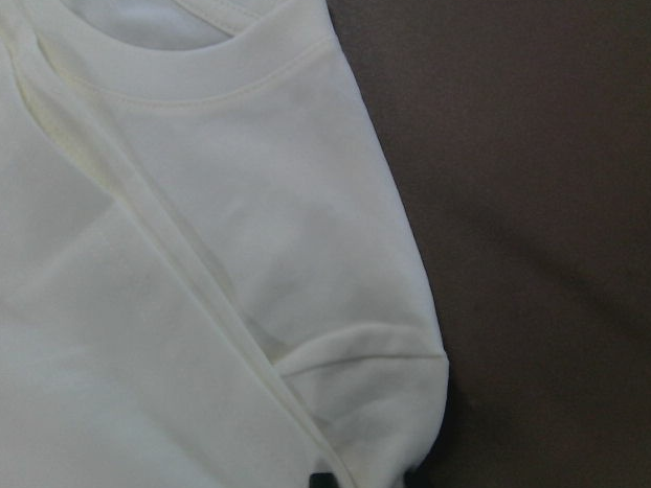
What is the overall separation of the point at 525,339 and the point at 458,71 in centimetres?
9.3

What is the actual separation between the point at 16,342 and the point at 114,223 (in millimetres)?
56

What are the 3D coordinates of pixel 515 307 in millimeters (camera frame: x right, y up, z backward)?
(61, -20, -154)

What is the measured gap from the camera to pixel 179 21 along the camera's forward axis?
187 mm

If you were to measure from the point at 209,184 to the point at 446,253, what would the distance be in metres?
0.09

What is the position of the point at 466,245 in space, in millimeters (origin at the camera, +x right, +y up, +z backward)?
(46, 0, -159)

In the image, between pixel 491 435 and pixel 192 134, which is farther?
pixel 192 134

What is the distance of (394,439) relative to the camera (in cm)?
14.7

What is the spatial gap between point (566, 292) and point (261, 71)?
0.13 meters

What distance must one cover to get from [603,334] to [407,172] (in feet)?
0.26

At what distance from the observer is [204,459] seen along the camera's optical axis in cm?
15.9

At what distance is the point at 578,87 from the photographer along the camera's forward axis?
0.530 ft

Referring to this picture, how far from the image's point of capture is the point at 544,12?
167 mm

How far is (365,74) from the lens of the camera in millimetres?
174

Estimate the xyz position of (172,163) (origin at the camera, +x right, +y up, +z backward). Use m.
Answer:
(-0.056, 0.030, -0.178)

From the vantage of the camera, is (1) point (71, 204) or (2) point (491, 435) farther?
(1) point (71, 204)

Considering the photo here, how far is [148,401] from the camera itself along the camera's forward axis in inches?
6.50

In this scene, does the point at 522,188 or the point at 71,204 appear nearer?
the point at 522,188

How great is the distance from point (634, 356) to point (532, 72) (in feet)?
0.32

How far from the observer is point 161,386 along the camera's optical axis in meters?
0.17

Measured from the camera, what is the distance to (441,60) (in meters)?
0.17
